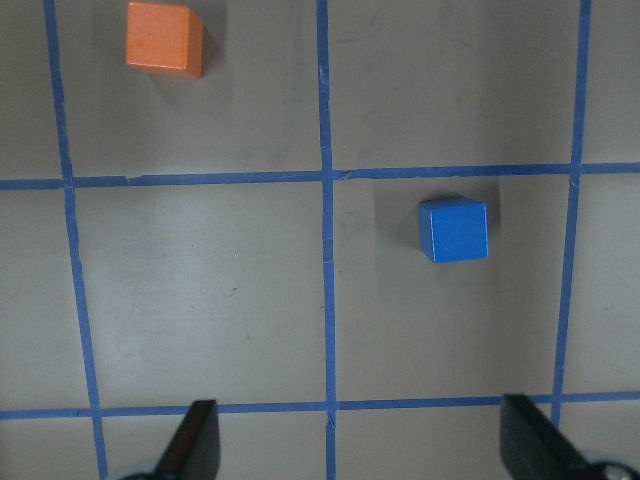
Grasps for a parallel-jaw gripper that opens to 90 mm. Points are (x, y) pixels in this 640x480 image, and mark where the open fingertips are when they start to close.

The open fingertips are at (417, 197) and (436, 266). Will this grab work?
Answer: Yes

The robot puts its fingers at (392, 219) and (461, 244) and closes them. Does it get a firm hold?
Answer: No

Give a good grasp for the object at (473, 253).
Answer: [[444, 267], [460, 186]]

